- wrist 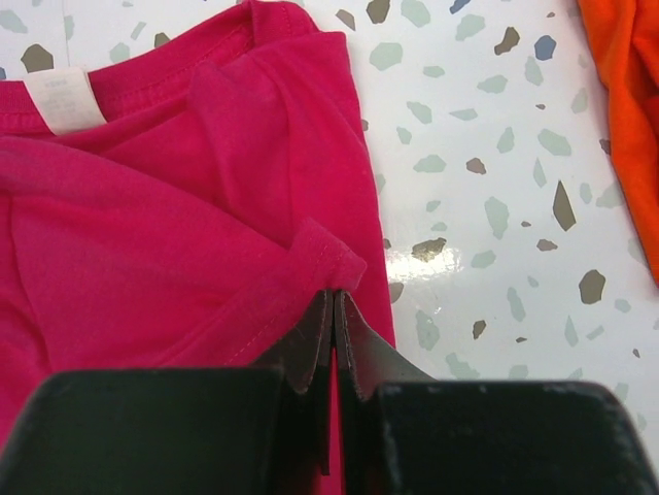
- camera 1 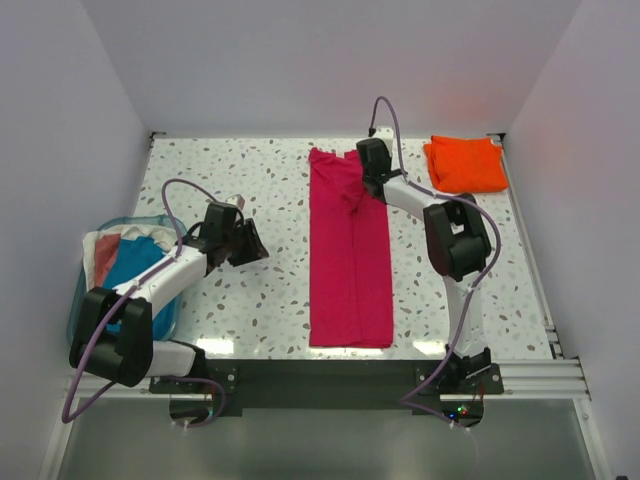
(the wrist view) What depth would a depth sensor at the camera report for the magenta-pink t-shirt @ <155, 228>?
7.0 inches

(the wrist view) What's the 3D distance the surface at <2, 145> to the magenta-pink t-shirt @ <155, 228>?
2.9 inches

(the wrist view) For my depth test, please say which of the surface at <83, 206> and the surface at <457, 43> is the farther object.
the surface at <457, 43>

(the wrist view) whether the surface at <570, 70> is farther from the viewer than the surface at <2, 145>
yes

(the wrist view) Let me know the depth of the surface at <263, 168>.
7.5 inches

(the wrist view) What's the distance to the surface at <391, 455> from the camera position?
1.2 inches

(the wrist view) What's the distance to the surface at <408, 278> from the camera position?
8.1 inches

